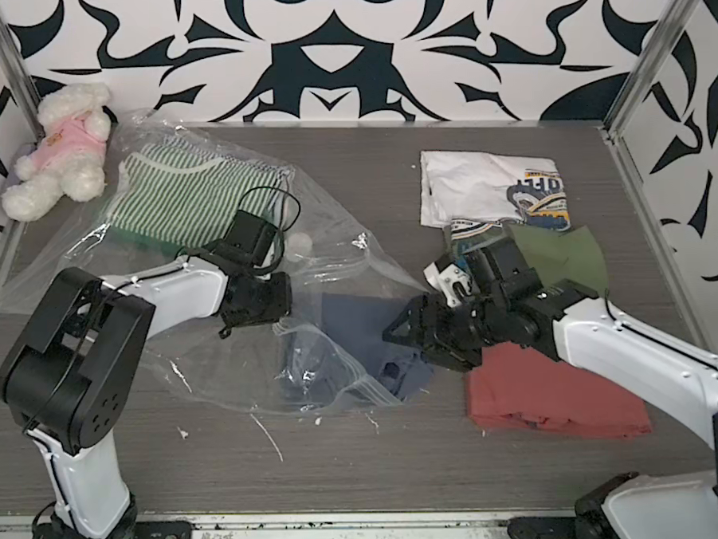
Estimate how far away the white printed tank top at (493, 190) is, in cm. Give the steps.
Actual size ≈ 25.8 cm
Edge pixels: (420, 185), (566, 194)
Size in the image = √((566 − 420)² + (194 − 185)²) = 146 px
Focal length ≈ 600 px
Distance = focal length × actual size / size in the image = 600 × 25.8 / 146 = 106.0 cm
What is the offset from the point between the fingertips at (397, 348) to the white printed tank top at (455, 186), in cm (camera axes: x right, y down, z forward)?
14.8, -22.6, 27.1
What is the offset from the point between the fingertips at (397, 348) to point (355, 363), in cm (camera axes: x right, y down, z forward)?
-6.1, 1.4, -2.4
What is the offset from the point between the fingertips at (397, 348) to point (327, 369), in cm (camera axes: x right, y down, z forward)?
-9.6, 3.5, 2.0
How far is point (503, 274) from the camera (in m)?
0.695
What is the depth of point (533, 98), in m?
1.232
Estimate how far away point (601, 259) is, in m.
0.976
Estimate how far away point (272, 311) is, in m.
0.862
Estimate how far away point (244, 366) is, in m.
0.905
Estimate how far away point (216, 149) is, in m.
1.159
